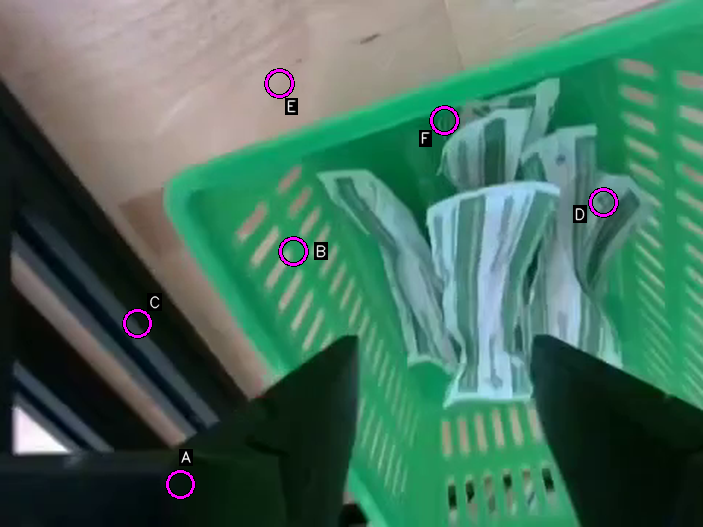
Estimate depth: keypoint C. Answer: 16.3 centimetres.
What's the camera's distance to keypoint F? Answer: 12.8 centimetres.
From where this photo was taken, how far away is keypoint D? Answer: 12.5 centimetres.
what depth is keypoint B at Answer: 12.8 centimetres.
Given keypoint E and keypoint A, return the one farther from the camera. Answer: Keypoint E.
